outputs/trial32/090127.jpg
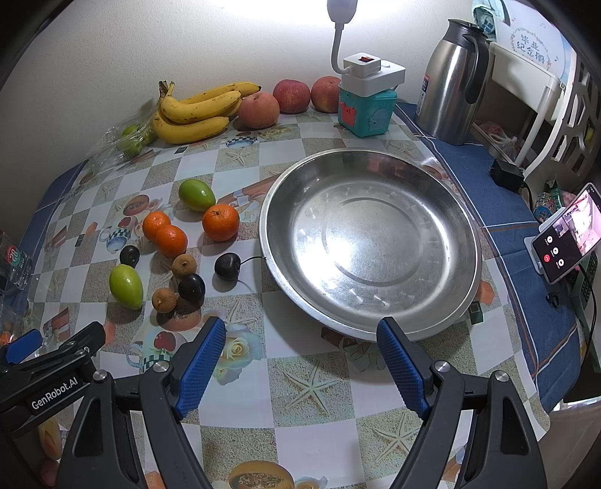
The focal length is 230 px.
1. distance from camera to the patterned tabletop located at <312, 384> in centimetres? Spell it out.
seventeen centimetres
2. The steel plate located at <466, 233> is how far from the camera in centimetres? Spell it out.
twenty-one centimetres
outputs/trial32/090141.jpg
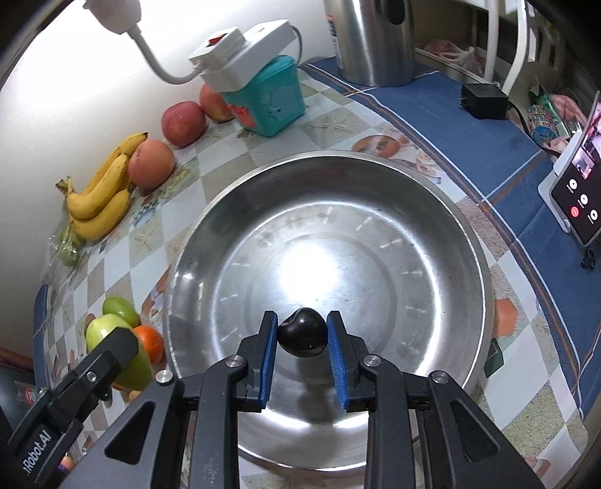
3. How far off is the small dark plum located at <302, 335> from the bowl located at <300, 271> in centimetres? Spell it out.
seven centimetres
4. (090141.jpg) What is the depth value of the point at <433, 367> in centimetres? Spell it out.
twelve centimetres
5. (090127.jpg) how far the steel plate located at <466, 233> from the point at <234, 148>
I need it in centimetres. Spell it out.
thirty-four centimetres
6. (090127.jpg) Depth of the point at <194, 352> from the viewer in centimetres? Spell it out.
eight centimetres
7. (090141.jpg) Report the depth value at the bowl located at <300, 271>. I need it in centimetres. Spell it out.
eighteen centimetres
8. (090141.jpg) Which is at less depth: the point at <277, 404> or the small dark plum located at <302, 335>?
the small dark plum located at <302, 335>
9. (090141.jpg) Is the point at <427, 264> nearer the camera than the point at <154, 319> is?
yes
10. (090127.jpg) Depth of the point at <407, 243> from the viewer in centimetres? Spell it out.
twenty-three centimetres
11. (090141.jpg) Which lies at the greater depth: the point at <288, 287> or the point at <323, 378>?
the point at <288, 287>
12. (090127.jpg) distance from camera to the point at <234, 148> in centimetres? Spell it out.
thirty-two centimetres
